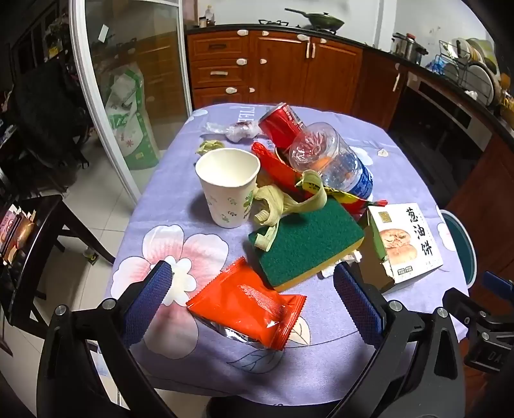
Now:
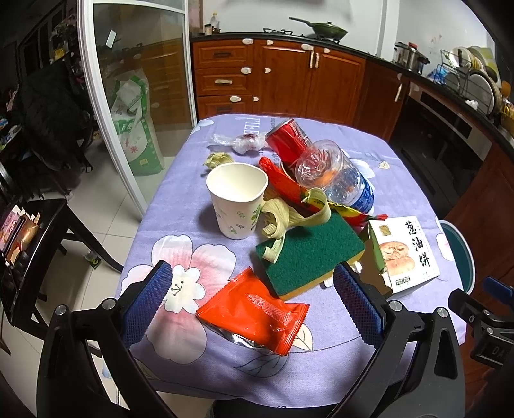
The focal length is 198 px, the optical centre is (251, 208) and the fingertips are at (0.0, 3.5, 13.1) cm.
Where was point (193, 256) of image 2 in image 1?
[184, 246]
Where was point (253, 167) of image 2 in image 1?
[244, 152]
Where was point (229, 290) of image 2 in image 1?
[221, 281]
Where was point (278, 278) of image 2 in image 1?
[272, 267]
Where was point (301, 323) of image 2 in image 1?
[297, 316]
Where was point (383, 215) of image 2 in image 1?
[382, 201]
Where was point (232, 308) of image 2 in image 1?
[224, 300]
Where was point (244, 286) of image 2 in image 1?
[237, 277]
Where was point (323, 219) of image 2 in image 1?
[319, 204]
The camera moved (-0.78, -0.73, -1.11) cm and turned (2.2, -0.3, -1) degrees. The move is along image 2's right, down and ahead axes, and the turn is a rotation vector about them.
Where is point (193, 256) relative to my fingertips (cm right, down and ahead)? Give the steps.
Match in image 1: (184, 246)
Lens distortion: small
With the camera's turn undone = (184, 246) rotated by (-2.2, 0.3, 1) degrees = (184, 253)
Disparity in x = 184 − 193 = -9 px, too small to triangulate
Depth by eye ≈ 24.8 cm
Right of the camera ≈ -7.7 cm
Down from the camera ≈ 6.2 cm
Offset = (right, down, depth) − fingertips = (-7.7, 6.2, 24.8) − (0.0, 3.5, 13.1) = (-7.7, 2.7, 11.7) cm
Between the fingers? no
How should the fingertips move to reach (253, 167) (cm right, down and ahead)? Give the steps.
Match in image 1: (244, 152)
Lens distortion: small
With the camera's turn undone = (244, 152) rotated by (-2.2, 0.3, 1) degrees = (246, 160)
Disparity in x = 246 − 253 = -7 px, too small to triangulate
Depth by eye ≈ 24.5 cm
Right of the camera ≈ 0.2 cm
Down from the camera ≈ -5.3 cm
Offset = (right, down, depth) − fingertips = (0.2, -5.3, 24.5) − (0.0, 3.5, 13.1) = (0.2, -8.8, 11.4) cm
Between the fingers? no
